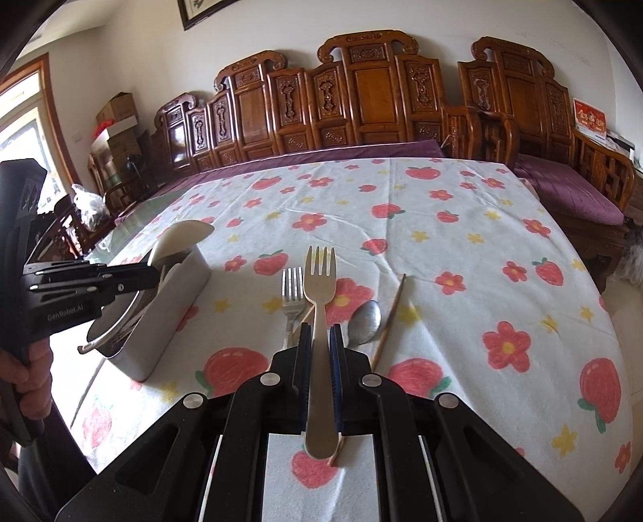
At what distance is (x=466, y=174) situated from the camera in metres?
0.445

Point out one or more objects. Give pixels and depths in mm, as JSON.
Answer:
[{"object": "ladle", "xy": [185, 237], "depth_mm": 177}, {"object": "tray", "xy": [173, 313], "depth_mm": 269}, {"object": "chopstick", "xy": [392, 313], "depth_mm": 233}, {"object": "metal fork", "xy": [292, 293], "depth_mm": 282}, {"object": "steel spoon", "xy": [366, 321], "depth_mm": 223}]

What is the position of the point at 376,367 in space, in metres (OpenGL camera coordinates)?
(0.048, -0.082, -0.197)

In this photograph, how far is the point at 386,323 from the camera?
22.8 centimetres

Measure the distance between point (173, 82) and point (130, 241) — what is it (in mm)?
1528

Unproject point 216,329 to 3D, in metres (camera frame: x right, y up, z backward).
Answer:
(-0.119, -0.068, -0.264)

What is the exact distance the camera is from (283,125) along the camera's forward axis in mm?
1192

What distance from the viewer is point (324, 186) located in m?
0.501

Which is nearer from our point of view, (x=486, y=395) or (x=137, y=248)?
(x=486, y=395)

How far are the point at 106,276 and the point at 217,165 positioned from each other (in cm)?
159.4

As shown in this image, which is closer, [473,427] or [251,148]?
[473,427]

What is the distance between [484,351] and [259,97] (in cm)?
152.4

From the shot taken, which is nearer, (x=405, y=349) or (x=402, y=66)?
(x=405, y=349)

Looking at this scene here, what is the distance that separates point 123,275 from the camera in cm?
14.1

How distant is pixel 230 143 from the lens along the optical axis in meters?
1.343

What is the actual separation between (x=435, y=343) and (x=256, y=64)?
5.138ft

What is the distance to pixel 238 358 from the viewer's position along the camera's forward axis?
0.752 ft

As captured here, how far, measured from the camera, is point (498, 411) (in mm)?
135
